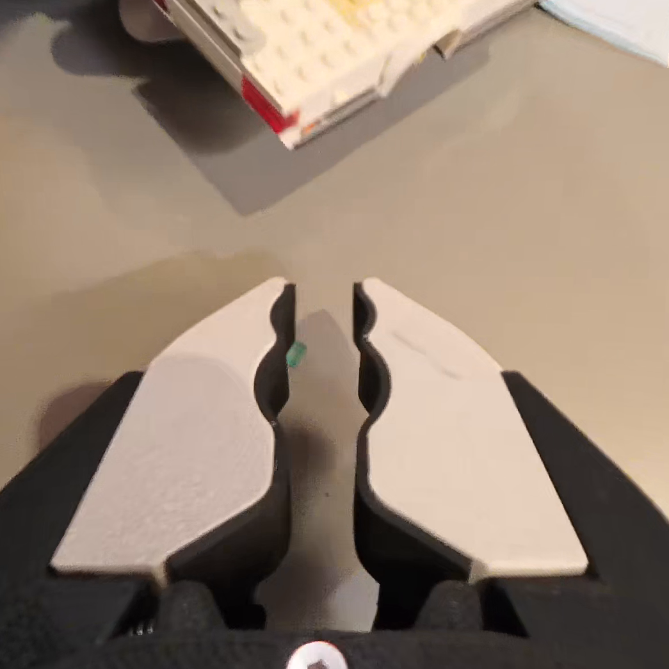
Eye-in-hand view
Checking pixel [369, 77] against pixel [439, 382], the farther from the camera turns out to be pixel [369, 77].
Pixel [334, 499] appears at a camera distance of 161 millimetres.
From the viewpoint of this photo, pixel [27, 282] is 165 millimetres away.
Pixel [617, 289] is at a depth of 206 millimetres.
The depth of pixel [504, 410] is 87 millimetres.
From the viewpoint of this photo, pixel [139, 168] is 185 millimetres away.
